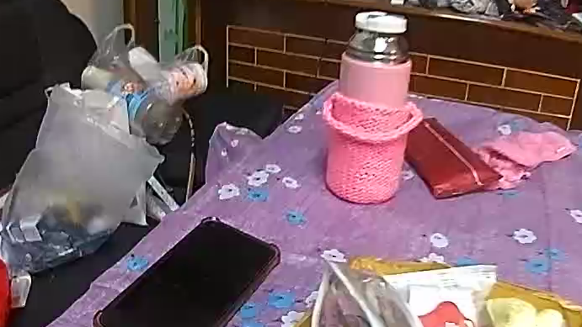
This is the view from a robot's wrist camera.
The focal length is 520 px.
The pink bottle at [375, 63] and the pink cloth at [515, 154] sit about 23.1 centimeters from each other.
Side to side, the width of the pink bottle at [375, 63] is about 6.4 centimeters.
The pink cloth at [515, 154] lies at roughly 59.3 centimeters from the camera.
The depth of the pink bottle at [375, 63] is 46.4 centimeters.
